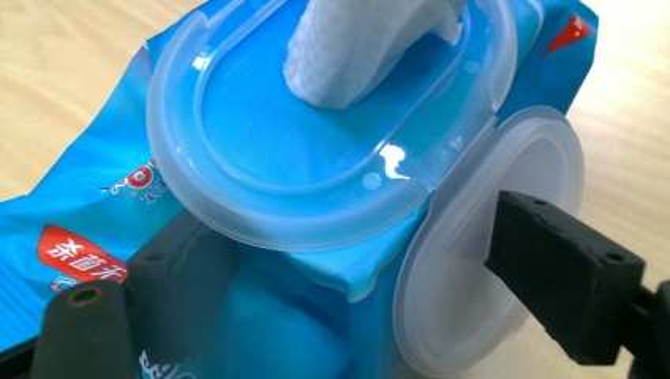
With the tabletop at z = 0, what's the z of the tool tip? Approximately 3.0 centimeters.
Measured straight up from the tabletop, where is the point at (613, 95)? Approximately 0.0 centimeters.
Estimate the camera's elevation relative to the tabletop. Approximately 13.4 centimeters.
